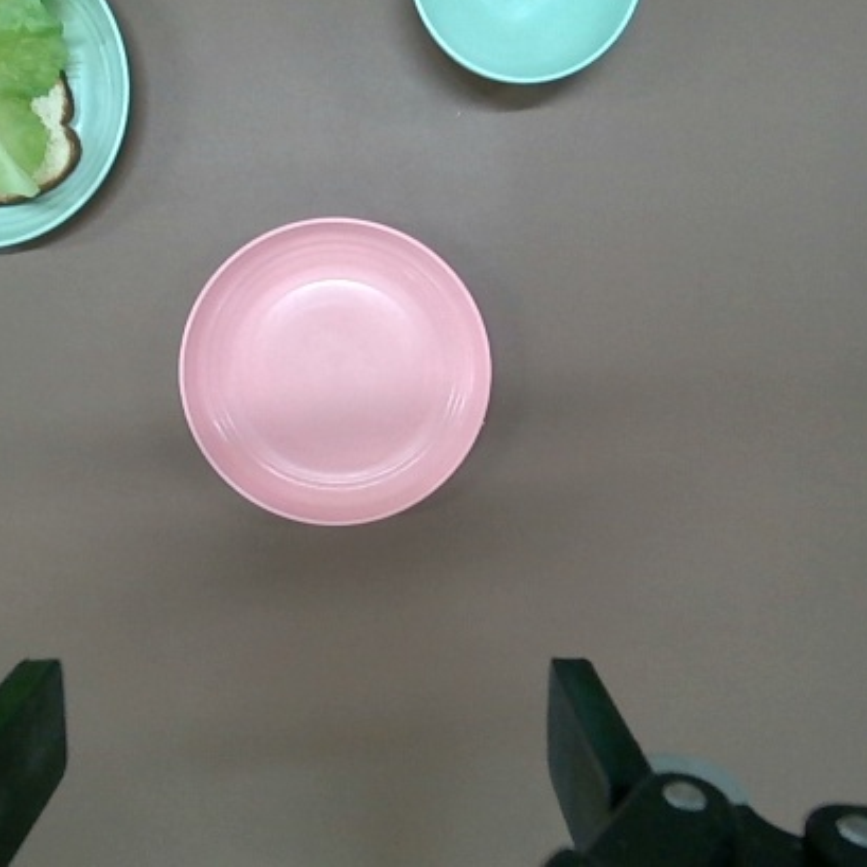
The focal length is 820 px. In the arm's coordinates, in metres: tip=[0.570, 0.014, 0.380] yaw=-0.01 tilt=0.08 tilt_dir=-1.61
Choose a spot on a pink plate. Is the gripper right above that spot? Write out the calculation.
Pink plate: pixel (338, 348)
Where the gripper would land: (346, 365)
Error right in the image ≈ -0.005 m
Error up in the image ≈ 0.011 m
Image right, in the arm's axes = (cos(yaw), sin(yaw)) = (cos(-0.01), sin(-0.01)) = (1.000, -0.010)
Image up, in the arm's axes = (-sin(yaw), cos(yaw)) = (0.010, 1.000)
Move = error right · image right + error up · image up = -0.005 · (1.000, -0.010) + 0.011 · (0.010, 1.000) = (-0.005, 0.011) m
New position = tip + move = (0.570, 0.014) + (-0.005, 0.011) = (0.565, 0.025) m
Distance to move = √((-0.005)² + 0.011²) = 0.012 m
Lined up (within 0.02 m)? 0.012 < 0.02, so yes
